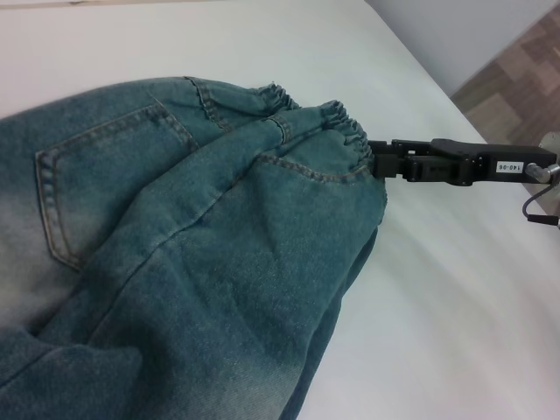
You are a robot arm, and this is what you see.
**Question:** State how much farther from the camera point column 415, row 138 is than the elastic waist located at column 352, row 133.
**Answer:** 19.1 centimetres.

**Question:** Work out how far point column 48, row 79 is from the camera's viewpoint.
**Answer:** 34.1 centimetres.

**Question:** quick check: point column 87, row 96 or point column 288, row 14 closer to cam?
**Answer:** Point column 87, row 96.

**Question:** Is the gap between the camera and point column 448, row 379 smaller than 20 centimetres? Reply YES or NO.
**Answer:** NO.

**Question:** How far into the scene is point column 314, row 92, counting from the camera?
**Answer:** 52.5 centimetres.

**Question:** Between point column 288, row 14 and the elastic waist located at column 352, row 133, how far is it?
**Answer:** 24.1 centimetres.

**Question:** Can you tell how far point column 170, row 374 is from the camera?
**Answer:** 23.0 centimetres.

